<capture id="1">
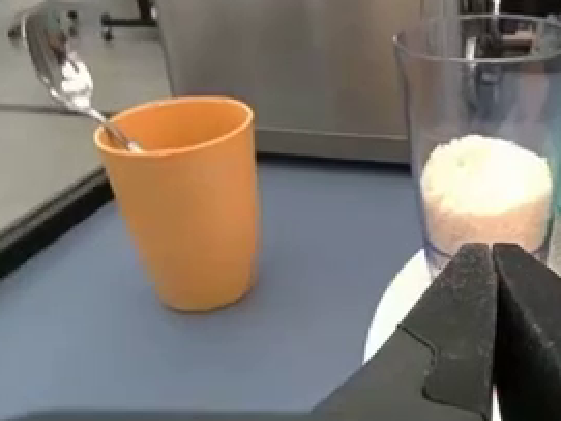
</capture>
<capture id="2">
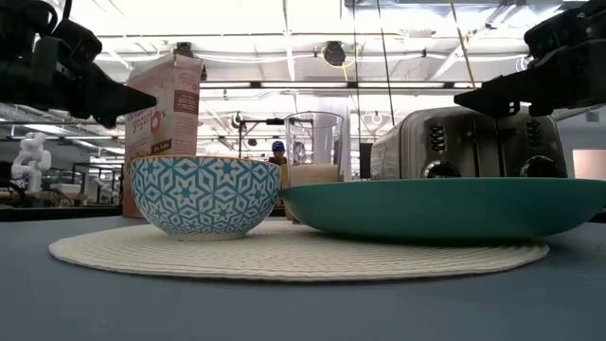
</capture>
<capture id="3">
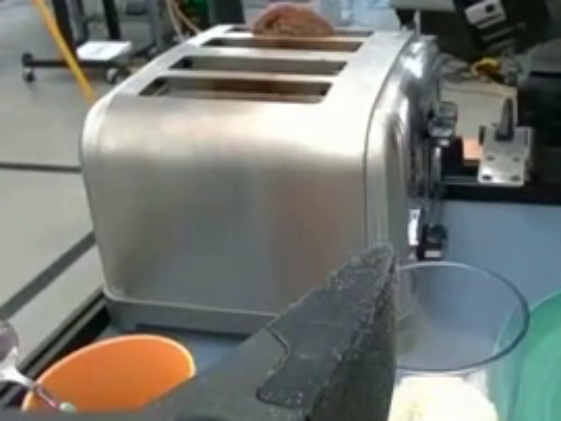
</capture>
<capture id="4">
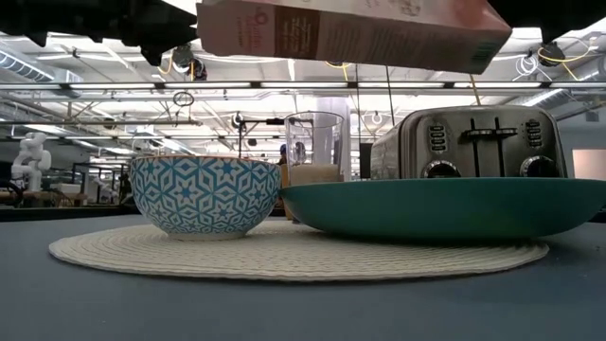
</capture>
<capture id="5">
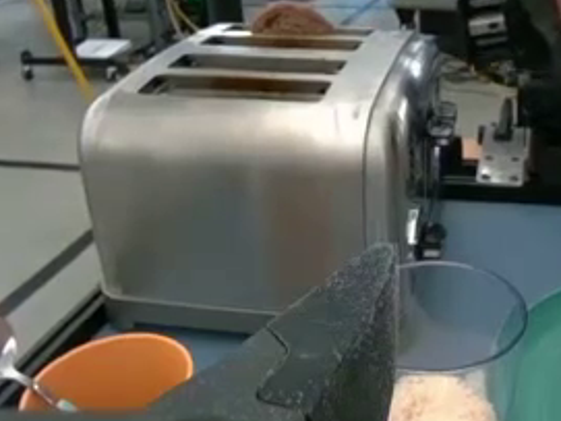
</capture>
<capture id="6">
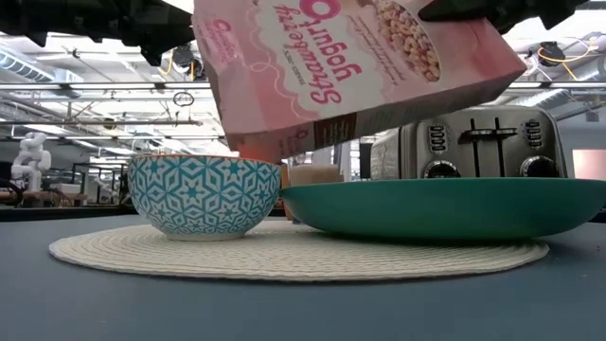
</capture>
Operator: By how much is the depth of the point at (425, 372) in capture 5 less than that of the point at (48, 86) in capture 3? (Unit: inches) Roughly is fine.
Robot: 162 in
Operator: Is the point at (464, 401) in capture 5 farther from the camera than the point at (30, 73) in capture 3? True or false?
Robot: false
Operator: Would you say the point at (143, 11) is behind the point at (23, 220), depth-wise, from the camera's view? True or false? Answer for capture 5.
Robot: true
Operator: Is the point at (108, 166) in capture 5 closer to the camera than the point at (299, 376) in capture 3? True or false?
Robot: false
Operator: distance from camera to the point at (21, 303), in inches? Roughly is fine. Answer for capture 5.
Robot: 88 in
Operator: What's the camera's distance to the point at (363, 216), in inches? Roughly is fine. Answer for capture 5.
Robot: 19 in
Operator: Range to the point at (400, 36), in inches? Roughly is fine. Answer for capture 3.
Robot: 24 in
